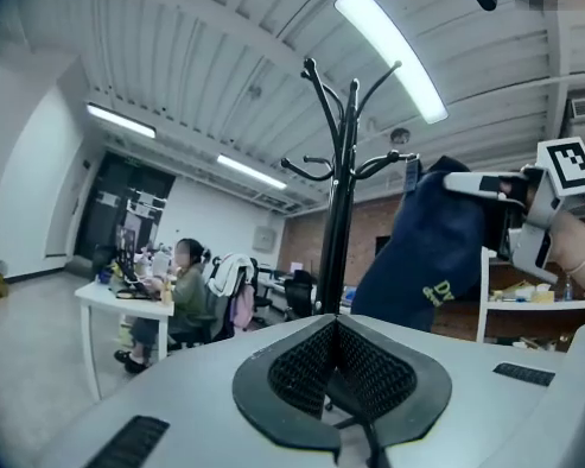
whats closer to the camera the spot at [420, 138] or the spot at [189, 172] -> the spot at [420, 138]
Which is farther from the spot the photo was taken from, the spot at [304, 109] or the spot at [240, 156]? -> the spot at [240, 156]
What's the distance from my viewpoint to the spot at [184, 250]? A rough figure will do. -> 1.4 m
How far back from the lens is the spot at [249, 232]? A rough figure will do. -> 4.7 m
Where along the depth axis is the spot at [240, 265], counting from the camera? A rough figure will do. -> 1.6 m
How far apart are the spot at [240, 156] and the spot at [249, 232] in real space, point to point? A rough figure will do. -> 2.1 m
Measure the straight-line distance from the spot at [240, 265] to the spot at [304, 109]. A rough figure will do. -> 1.8 m
